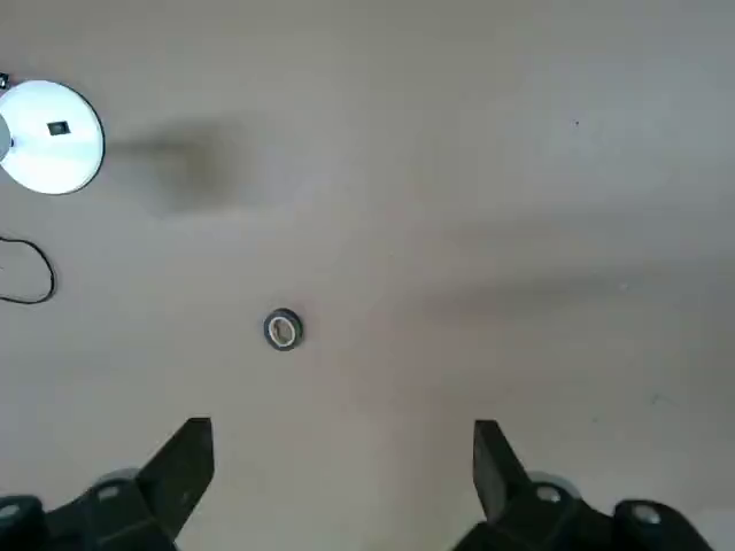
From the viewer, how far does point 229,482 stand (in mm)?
656

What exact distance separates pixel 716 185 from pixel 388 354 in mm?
473

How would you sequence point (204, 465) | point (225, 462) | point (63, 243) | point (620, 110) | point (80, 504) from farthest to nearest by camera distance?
point (225, 462) > point (63, 243) > point (620, 110) > point (204, 465) > point (80, 504)

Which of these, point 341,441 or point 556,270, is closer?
point 556,270

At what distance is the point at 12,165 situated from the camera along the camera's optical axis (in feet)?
1.842

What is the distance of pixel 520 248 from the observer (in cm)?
58.2

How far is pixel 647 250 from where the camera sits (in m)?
0.579

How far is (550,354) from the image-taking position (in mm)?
608

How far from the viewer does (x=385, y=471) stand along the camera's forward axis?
0.646 m

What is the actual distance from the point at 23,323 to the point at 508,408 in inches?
27.18

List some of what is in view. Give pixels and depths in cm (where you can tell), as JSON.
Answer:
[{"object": "desk lamp", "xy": [49, 150], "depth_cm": 55.6}, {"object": "small dark ring", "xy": [283, 328]}]

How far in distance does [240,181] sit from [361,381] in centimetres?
31.4

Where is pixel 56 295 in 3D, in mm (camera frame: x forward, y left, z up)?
(611, 433, -19)

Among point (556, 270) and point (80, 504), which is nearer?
point (80, 504)

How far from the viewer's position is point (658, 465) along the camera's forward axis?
63.4 cm

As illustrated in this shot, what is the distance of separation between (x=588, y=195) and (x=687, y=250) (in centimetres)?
15.2

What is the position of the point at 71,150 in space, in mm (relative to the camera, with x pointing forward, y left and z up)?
(559, 377, 166)

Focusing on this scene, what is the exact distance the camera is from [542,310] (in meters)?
0.597
